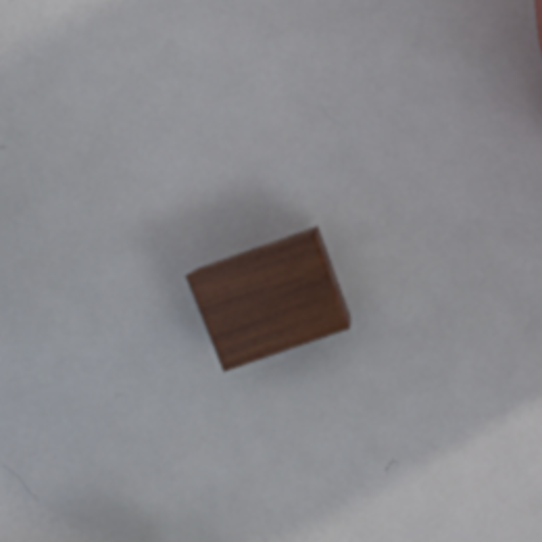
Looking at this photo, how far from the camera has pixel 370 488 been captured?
0.538ft

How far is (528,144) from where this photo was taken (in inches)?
5.96

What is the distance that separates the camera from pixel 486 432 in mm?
159

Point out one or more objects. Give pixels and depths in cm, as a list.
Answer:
- block [269,299]: 15.0 cm

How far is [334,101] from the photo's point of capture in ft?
0.51

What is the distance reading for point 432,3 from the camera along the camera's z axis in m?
0.15

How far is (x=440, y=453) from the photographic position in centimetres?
16.1

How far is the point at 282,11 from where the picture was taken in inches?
6.07

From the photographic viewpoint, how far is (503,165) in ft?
0.50
